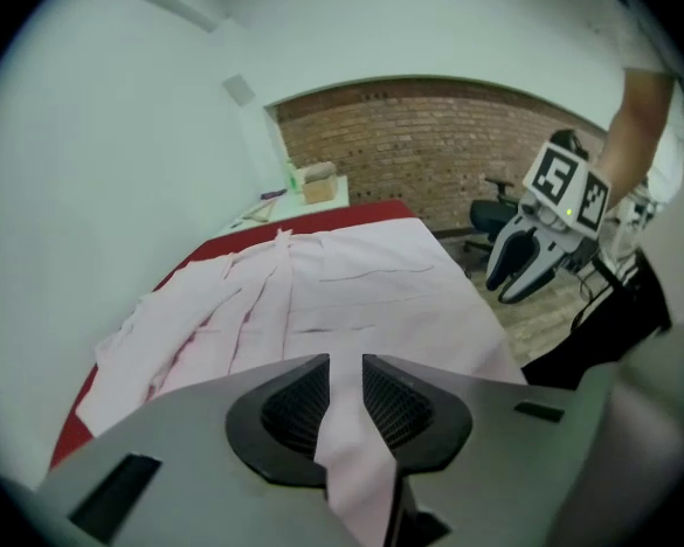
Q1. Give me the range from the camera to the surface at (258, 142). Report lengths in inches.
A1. 39.7 inches

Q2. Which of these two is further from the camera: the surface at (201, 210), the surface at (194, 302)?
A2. The surface at (201, 210)

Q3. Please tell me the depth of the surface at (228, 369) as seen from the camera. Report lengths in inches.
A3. 6.6 inches

